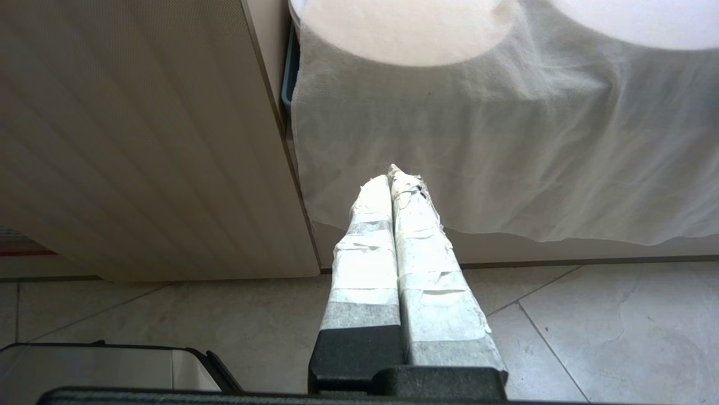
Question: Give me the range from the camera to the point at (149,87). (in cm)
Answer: 29.9

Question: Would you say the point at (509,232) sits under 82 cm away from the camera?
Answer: yes

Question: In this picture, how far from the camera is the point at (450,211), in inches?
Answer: 19.4

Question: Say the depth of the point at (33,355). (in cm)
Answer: 43.5

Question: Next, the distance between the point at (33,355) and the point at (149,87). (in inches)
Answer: 15.1

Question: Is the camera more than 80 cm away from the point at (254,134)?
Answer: no

